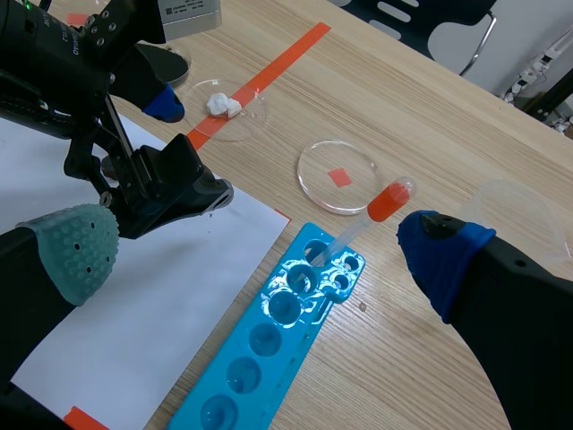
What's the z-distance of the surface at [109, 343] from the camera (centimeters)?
approximately 24.5 cm

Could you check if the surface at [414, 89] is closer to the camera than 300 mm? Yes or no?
no

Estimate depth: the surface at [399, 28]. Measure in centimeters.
approximately 110.5 cm

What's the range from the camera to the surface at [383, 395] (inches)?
approximately 10.7 in

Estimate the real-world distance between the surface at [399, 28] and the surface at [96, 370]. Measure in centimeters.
approximately 121.2 cm

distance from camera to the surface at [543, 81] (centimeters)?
approximately 165.4 cm

